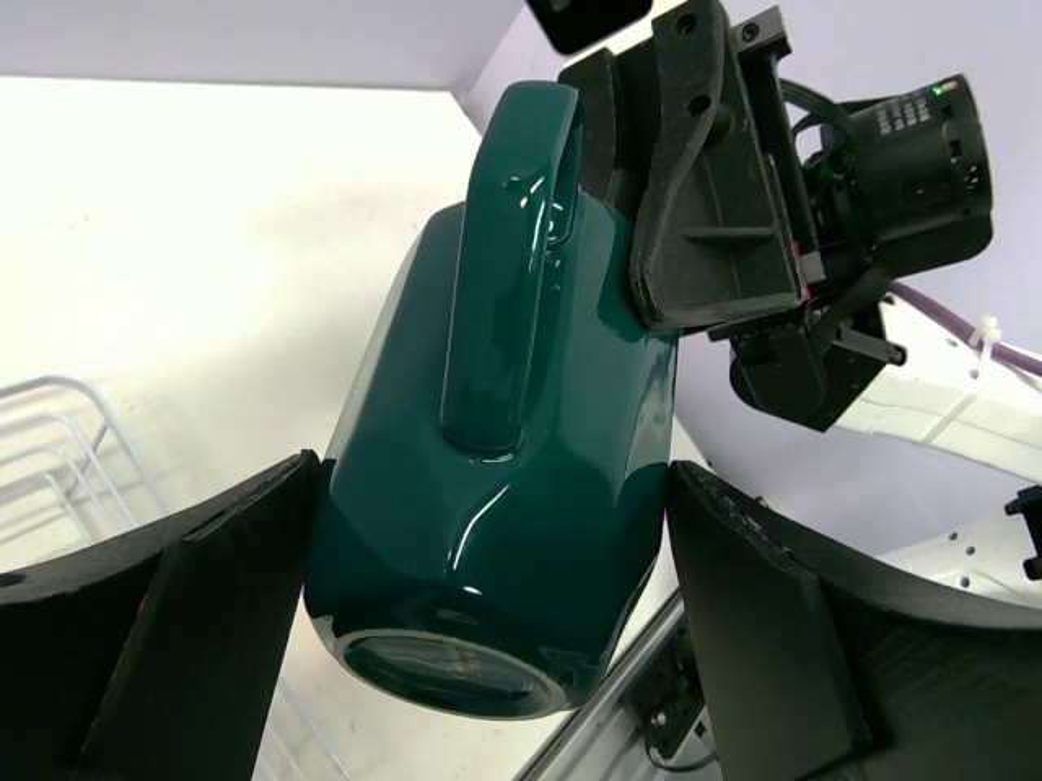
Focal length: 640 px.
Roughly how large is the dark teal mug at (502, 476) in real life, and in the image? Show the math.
Real span ≈ 12.1 cm
Edge pixels: (414, 702), (607, 209)
Span in pixels = √((607 − 414)² + (702 − 209)²) = 529 px
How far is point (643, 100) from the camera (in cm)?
21.0
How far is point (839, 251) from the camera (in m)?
0.273
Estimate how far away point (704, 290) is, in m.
0.171
